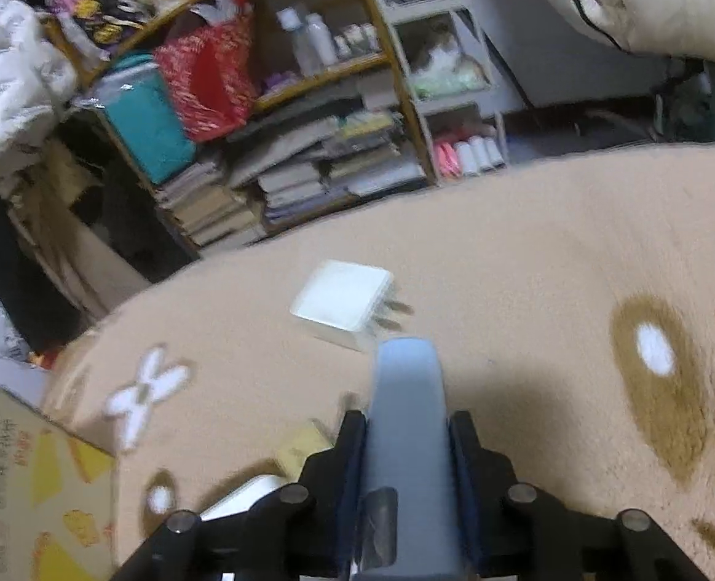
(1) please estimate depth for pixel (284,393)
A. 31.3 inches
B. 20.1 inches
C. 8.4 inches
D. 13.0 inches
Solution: C.
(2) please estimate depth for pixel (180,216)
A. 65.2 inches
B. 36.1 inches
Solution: B.
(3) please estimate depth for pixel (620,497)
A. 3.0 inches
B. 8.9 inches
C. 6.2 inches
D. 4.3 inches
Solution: D.
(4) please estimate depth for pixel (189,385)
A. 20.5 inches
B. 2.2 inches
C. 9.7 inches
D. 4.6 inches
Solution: C.
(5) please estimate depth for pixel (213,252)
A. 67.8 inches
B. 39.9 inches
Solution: B.
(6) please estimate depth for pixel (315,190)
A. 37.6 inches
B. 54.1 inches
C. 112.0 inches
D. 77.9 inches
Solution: A.
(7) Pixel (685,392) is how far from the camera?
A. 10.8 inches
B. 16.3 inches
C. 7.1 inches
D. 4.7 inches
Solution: D.
